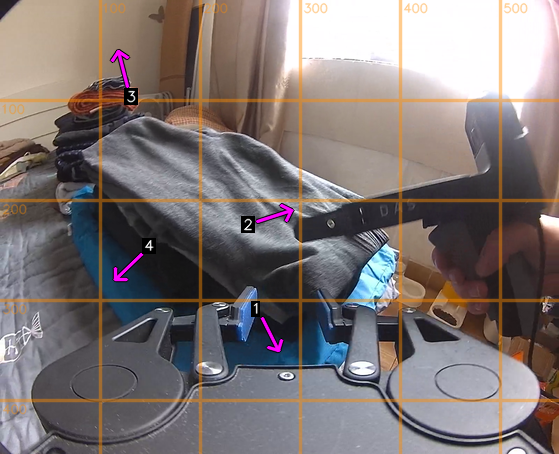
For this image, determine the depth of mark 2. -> 28.0 centimeters
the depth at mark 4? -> 30.3 centimeters
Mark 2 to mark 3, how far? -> 204.0 centimeters
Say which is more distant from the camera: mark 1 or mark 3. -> mark 3
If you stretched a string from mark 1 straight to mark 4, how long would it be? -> 24.4 centimeters
